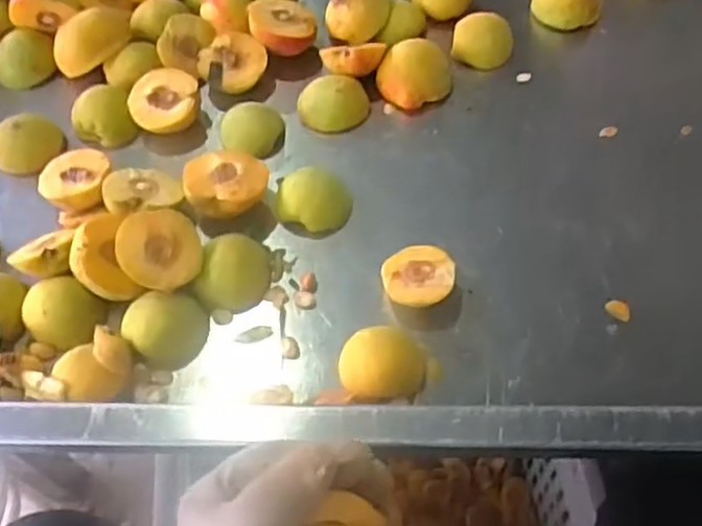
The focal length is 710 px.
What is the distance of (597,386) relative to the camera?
1.521 ft

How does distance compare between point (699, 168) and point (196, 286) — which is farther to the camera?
point (699, 168)

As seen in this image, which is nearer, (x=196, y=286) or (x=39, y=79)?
(x=196, y=286)

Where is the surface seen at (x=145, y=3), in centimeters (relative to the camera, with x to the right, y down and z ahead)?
(-19.4, -24.5, 66.8)

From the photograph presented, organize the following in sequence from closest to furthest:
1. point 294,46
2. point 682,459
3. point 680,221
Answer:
point 682,459 → point 680,221 → point 294,46

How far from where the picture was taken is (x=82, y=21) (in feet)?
2.06

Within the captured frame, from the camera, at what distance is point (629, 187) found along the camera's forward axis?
1.830 feet

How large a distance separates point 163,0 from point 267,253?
1.000ft

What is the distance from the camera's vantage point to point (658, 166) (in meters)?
0.57

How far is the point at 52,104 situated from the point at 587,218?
495mm

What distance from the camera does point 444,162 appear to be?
59.1 centimetres

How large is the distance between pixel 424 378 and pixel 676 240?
0.760 feet

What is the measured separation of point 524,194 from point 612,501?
234 millimetres

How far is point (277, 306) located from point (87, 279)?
0.437ft

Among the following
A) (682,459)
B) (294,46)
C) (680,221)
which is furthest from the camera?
(294,46)

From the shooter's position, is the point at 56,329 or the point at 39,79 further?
the point at 39,79

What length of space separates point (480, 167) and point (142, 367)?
1.005ft

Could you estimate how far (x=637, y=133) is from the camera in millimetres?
584

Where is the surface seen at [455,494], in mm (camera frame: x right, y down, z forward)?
(104, 230, 705)

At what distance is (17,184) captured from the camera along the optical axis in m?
0.60

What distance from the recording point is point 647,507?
0.48 meters

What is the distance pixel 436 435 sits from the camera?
0.41 m

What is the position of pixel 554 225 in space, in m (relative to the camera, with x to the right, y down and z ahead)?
(0.155, -0.028, 0.541)
